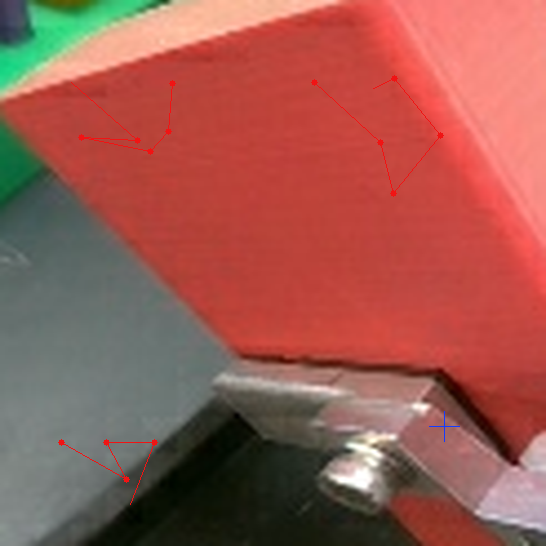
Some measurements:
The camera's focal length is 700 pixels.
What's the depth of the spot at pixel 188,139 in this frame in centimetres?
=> 10.5 centimeters
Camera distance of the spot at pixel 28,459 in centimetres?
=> 24.2 centimeters
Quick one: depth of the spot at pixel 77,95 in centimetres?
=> 10.7 centimeters
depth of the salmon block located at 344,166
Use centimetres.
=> 9.7 centimeters
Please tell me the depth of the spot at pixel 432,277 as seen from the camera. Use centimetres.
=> 10.7 centimeters
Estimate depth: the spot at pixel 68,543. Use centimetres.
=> 16.7 centimeters
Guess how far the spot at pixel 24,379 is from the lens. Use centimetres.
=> 25.8 centimeters
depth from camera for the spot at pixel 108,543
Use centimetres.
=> 19.1 centimeters
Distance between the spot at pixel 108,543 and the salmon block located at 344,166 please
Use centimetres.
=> 13.7 centimeters
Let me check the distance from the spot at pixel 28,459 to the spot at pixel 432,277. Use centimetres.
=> 17.1 centimeters
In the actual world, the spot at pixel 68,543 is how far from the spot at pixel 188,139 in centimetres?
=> 11.1 centimeters
